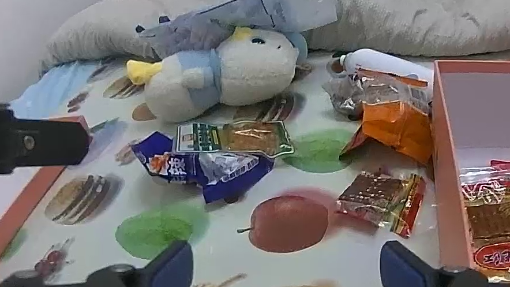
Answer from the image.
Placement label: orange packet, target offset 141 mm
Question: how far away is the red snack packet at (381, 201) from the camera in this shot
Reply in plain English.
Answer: Approximately 43.6 centimeters.

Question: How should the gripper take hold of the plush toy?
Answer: Gently, around its soft body

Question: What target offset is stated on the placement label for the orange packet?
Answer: The stated target offset is 141 mm.

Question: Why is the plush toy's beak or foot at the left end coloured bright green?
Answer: The part at the left end of the plush toy is yellow, not bright green.

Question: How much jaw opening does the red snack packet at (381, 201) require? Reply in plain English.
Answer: 8.0 centimeters, roughly.

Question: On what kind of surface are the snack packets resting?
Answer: A pale surface with printed food pictures

